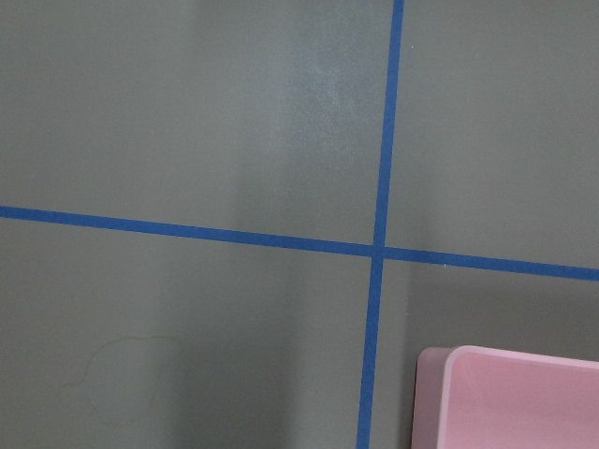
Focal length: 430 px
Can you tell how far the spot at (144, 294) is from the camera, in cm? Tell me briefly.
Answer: 36.7 centimetres.
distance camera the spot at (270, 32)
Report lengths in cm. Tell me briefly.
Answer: I'd estimate 41.1 centimetres.
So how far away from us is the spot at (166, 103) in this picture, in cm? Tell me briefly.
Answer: Depth: 39.9 centimetres.
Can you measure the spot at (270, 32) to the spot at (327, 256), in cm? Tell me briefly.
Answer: Around 22.0 centimetres.
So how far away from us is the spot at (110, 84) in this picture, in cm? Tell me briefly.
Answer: Maybe 40.3 centimetres.
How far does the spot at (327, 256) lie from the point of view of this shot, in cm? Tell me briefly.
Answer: 37.1 centimetres, roughly.
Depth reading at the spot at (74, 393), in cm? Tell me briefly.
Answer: Maybe 35.3 centimetres.
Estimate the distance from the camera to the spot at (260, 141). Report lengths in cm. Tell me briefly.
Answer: The depth is 39.1 centimetres.
